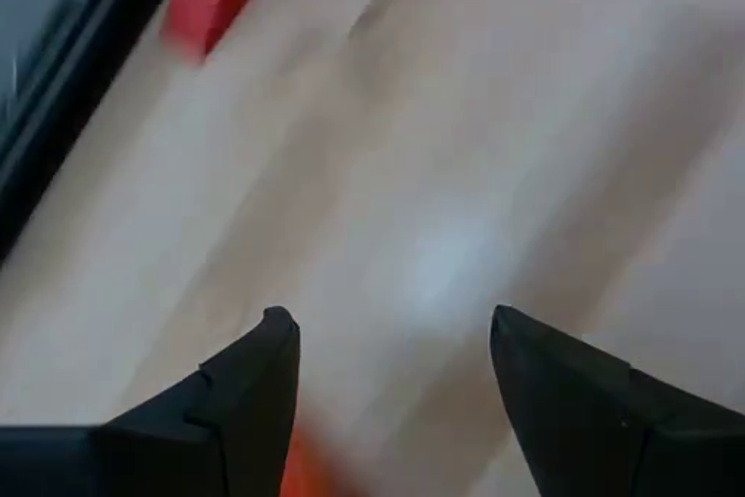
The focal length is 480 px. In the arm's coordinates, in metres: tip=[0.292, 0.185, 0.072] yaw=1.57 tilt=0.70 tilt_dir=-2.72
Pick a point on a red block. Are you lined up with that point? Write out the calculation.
Red block: pixel (204, 9)
Going straight down, the gripper lands at: (438, 350)
Offset right in the image ≈ -0.086 m
Offset up in the image ≈ 0.143 m
Image right, in the arm's axes = (cos(yaw), sin(yaw)) = (cos(1.57), sin(1.57)) = (0.001, 1.000)
Image up, in the arm's axes = (-sin(yaw), cos(yaw)) = (-1.000, 0.001)
Move = offset right * image right + offset up * image up = -0.086 * (0.001, 1.000) + 0.143 * (-1.000, 0.001) = (-0.143, -0.086) m
Target = tip + move = (0.292, 0.185) + (-0.143, -0.086) = (0.149, 0.099) m
Distance to move = sqrt((-0.143)^2 + (-0.086)^2) = 0.167 m
Lined up (within 0.02 m)? 0.167 >= 0.02, so no
